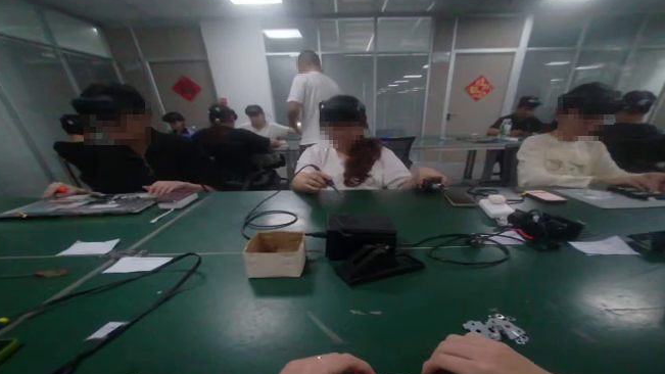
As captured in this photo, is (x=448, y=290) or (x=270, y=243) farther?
(x=270, y=243)

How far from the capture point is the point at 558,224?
0.707 meters

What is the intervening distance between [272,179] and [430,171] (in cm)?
213.4

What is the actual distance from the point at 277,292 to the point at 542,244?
57.6 cm

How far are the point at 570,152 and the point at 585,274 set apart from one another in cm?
114.5

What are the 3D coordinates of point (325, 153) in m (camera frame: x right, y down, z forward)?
(-0.029, -0.179, 1.468)

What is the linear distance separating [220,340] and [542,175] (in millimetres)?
1382

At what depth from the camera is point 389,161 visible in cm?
142.2

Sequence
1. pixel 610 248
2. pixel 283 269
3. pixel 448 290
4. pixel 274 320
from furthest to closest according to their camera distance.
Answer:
pixel 610 248
pixel 283 269
pixel 448 290
pixel 274 320

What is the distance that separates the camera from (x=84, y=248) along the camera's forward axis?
73.7cm

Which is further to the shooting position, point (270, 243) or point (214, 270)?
point (270, 243)

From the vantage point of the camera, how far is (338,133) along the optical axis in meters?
1.374

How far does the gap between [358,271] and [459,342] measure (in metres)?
0.246

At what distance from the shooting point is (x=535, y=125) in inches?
154.09

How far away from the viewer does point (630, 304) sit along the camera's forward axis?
1.418 ft

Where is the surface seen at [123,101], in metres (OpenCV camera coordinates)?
(-0.771, -0.401, 1.382)

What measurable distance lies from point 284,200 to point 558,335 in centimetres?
91.2

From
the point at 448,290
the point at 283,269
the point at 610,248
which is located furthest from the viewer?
the point at 610,248

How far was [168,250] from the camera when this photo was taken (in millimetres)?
711

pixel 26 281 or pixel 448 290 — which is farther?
pixel 26 281

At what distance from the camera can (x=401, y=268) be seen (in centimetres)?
56.2

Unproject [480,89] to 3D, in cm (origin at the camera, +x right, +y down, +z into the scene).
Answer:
(235.0, -198.1, 562.4)

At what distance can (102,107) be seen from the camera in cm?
138.1
